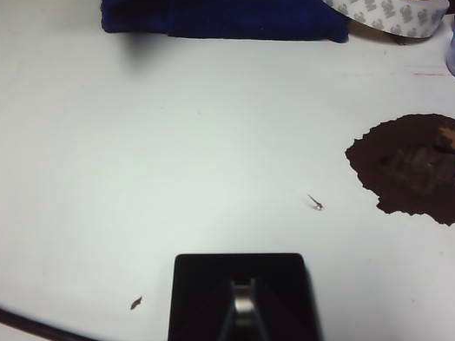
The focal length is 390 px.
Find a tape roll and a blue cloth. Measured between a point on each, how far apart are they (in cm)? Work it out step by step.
Tape roll: at (382, 5), depth ≈ 32.8 cm
Blue cloth: at (222, 10), depth ≈ 34.9 cm
Difference across the image ≈ 13.3 cm
Depth difference = 34.9 − 32.8 = 2.1 cm
Distance = √(difference across the image² + depth difference²) = √(13.3² + 2.1²) = 13.5 cm
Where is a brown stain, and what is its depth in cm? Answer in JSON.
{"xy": [430, 176], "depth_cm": 23.3}
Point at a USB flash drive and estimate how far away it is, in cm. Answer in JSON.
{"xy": [245, 304], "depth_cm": 8.7}
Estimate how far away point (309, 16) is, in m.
0.343
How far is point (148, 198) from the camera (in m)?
0.212
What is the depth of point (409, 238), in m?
0.201
